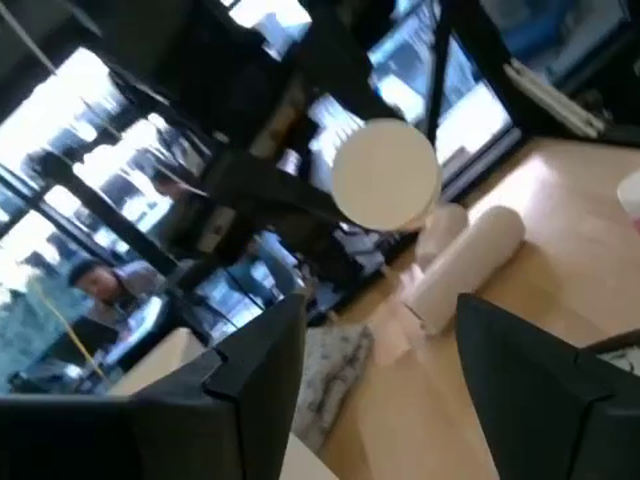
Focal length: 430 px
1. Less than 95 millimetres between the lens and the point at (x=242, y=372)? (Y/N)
Y
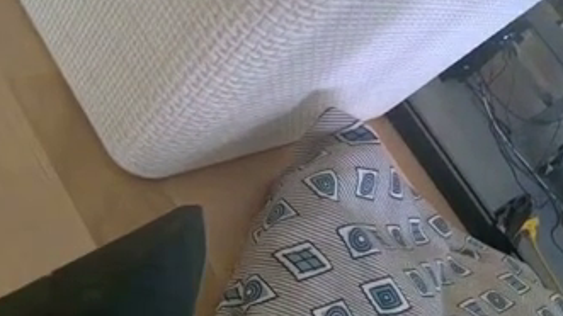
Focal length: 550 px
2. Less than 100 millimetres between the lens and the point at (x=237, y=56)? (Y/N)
N
